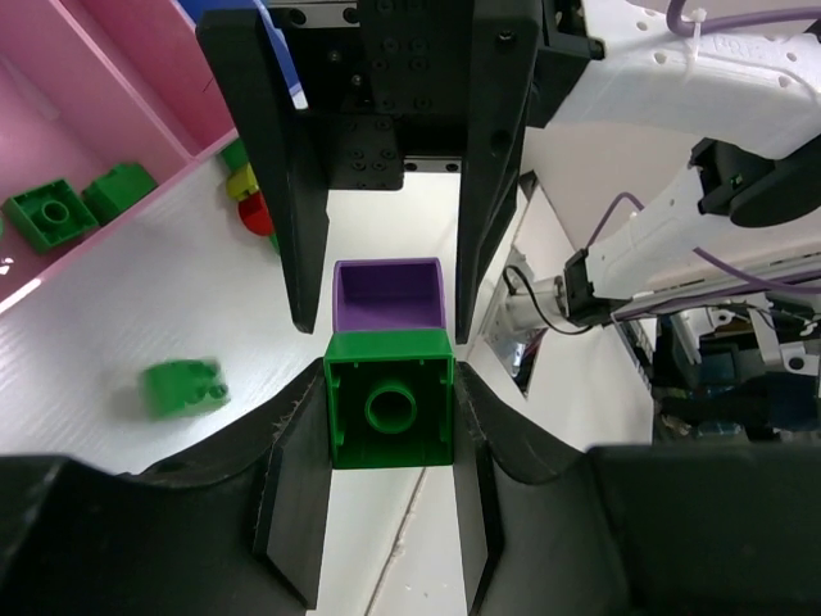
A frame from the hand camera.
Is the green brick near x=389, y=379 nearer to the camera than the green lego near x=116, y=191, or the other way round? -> The green brick.
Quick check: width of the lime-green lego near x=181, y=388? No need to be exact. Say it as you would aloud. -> Three centimetres.
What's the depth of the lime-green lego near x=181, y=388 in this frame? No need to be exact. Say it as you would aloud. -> Thirty-one centimetres.
